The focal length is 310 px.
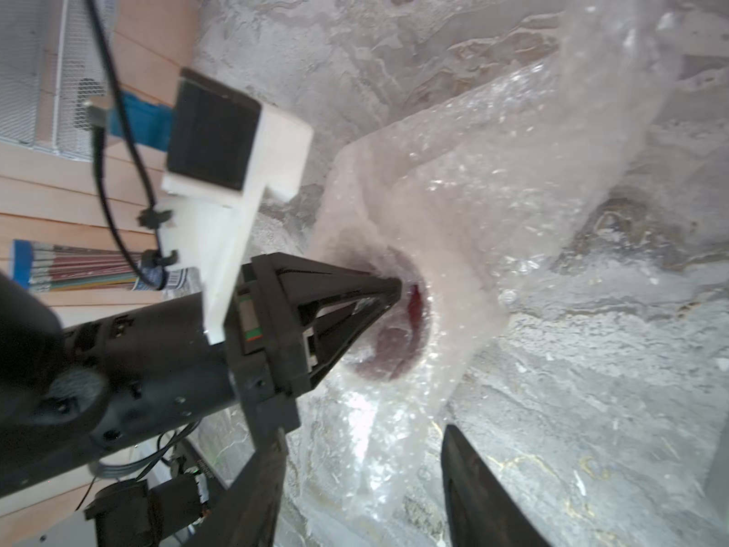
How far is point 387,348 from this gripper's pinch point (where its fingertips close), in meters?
0.092

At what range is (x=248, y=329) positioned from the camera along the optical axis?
0.128 meters

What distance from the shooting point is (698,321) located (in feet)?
0.535

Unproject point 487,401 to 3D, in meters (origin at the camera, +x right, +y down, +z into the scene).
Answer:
(0.091, 0.089, 0.228)

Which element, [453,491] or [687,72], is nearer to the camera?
[453,491]

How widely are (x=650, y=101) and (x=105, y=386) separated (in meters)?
0.304

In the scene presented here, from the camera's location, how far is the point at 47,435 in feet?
0.367

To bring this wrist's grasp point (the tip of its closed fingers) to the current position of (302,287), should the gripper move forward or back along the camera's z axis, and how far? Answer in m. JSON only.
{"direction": "forward", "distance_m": 0.053}

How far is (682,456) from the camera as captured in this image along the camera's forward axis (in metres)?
0.165

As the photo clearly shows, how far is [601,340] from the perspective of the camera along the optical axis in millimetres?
188

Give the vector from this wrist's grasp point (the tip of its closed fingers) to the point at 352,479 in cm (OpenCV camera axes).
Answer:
(-0.8, 6.6, 8.9)

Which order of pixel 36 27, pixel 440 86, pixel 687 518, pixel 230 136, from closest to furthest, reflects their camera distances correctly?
pixel 230 136, pixel 687 518, pixel 440 86, pixel 36 27

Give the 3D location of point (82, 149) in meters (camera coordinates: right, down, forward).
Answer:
(-0.395, -0.162, 0.430)

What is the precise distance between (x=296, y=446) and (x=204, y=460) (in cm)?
23.2

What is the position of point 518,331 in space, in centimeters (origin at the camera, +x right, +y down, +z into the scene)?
(11.0, 3.8, 21.7)

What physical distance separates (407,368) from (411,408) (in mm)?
21

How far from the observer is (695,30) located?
0.167m

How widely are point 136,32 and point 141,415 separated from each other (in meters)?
0.649

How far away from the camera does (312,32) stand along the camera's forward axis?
1.200ft

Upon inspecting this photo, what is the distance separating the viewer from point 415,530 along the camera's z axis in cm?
26.0

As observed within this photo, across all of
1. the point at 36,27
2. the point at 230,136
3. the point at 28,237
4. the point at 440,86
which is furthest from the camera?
the point at 28,237

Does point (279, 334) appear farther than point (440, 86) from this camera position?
No

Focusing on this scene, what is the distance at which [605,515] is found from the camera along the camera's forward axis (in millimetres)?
185

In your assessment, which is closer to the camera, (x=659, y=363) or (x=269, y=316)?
(x=269, y=316)

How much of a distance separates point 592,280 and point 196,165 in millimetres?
222

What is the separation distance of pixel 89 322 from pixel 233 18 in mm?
545

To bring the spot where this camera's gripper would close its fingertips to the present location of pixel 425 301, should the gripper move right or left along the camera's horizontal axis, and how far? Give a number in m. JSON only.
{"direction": "right", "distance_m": 0.033}
